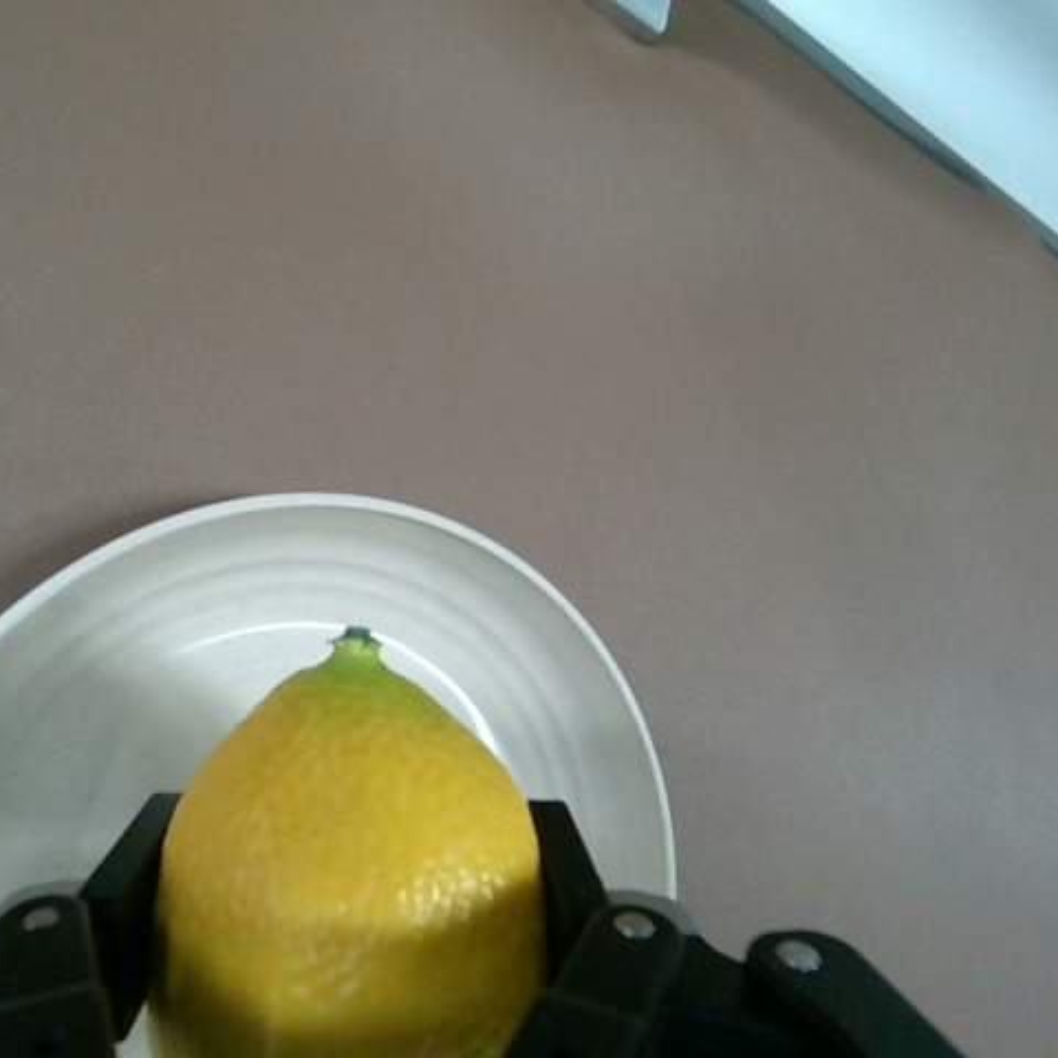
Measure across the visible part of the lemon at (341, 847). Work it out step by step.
Real size ≈ 5.5 cm
Edges: (164, 847), (536, 847)
Size in the image = 536 − 164 = 372 px
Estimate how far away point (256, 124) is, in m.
0.219
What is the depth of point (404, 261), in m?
0.236
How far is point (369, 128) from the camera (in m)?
0.235
